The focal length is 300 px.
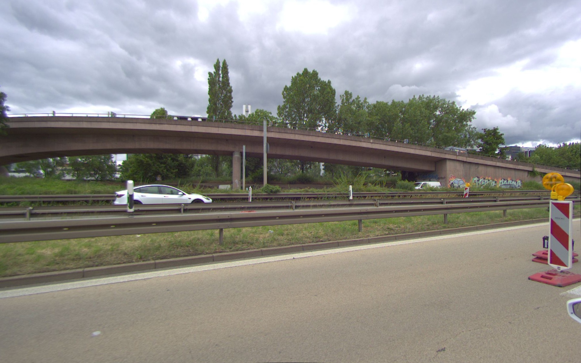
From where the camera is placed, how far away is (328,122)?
5948 cm

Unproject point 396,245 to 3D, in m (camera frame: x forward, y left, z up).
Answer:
(7.13, -2.48, -1.42)

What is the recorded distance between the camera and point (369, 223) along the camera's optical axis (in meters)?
9.51

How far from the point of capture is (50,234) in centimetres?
473

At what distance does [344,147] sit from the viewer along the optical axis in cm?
4050

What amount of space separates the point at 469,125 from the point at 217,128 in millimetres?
60899

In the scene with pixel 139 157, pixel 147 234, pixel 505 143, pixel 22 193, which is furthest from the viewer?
pixel 505 143

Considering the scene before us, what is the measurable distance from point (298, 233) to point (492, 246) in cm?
466

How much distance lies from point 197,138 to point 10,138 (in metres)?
24.0

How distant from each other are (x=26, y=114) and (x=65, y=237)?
4001cm

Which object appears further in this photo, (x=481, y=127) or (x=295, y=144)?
(x=481, y=127)

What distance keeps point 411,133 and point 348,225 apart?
57064 mm

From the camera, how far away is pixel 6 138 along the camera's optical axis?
3757 centimetres

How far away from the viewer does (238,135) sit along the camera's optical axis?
35893mm

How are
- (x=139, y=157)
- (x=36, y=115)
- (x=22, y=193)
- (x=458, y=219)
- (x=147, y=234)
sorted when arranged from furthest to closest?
(x=139, y=157) > (x=36, y=115) > (x=22, y=193) > (x=458, y=219) > (x=147, y=234)

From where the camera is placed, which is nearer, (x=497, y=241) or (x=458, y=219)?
(x=497, y=241)

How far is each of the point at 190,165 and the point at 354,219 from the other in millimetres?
47632

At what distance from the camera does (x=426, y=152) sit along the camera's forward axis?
4300cm

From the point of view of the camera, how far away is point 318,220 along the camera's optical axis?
7.52 metres

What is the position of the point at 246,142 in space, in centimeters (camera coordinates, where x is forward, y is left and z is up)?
(3697, 577, 488)

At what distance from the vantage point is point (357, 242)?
744 cm

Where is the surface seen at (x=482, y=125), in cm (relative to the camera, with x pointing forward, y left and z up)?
(6702, -4262, 1252)

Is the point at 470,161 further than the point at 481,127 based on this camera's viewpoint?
No
